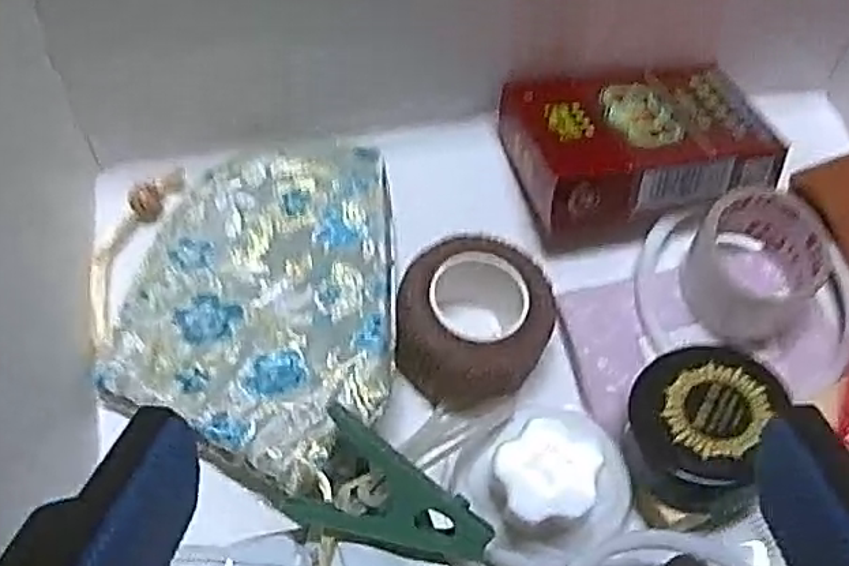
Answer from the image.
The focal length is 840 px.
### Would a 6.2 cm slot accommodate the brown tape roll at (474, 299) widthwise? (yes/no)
Yes

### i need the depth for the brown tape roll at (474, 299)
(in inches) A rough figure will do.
Roughly 9 in

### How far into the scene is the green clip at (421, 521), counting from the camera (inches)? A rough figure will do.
Roughly 8 in

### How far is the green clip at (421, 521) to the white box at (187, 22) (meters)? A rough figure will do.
Roughly 0.15 m

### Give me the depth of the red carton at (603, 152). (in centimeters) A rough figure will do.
Roughly 27 cm

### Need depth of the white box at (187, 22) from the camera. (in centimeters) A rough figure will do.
Roughly 23 cm

